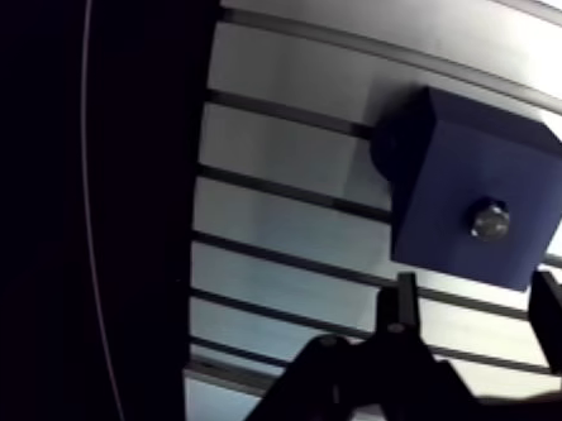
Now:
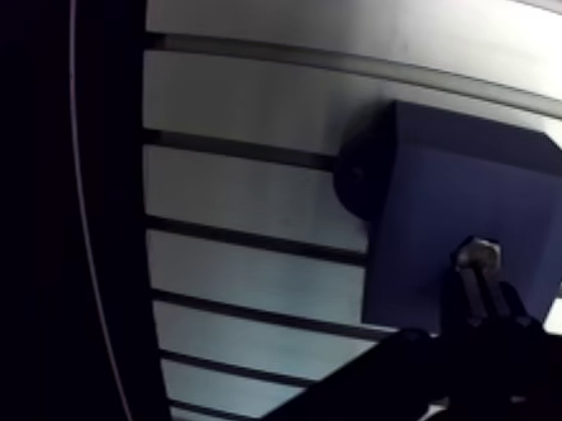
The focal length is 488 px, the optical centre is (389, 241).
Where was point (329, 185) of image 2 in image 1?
[366, 150]
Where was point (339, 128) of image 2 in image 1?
[377, 104]
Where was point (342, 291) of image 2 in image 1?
[365, 242]
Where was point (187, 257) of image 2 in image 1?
[231, 203]
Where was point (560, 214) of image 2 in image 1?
[552, 186]
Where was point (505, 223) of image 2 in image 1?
[510, 189]
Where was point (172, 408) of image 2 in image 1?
[192, 345]
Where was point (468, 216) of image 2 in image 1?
[482, 181]
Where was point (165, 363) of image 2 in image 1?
[193, 301]
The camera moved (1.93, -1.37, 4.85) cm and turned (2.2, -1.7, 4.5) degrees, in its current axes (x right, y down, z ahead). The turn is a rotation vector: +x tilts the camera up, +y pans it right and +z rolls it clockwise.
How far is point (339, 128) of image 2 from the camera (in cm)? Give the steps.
Same point in image 1: (377, 104)
Lens distortion: small
Corrected for the turn = (377, 104) rotated by (-2.2, 1.7, -4.5) degrees = (382, 125)
Shift in x = 382 − 339 = 43 px
Pixels from centre = 382 − 389 = -7 px
Depth = (focal length × move right − pixels from centre × move ahead) / shift = (488 × 1.93 − (-7) × 4.85) / 43 = (941.84 − (-33.95)) / 43 = 975.79 / 43 = 22.7 cm
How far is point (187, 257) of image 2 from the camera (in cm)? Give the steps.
Same point in image 1: (231, 203)
Lens distortion: too large to triangulate
Estimated depth ≈ 25.9 cm
